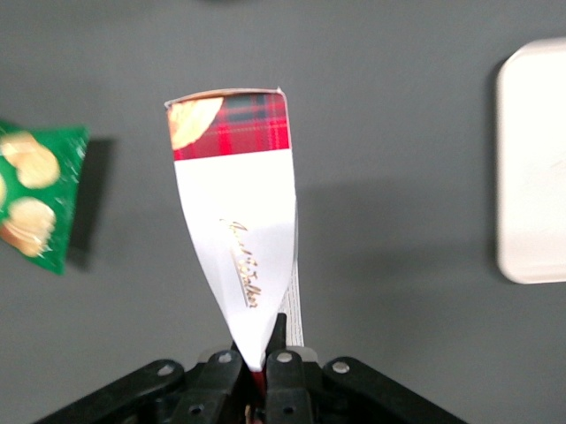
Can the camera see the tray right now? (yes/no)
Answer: yes
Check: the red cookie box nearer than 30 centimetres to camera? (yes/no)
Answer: yes
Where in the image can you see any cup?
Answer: I'd need a view that shows the cup, and this one doesn't.
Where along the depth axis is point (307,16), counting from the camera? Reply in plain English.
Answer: The depth of point (307,16) is 35.9 centimetres.
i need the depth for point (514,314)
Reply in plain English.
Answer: The depth of point (514,314) is 40.2 centimetres.
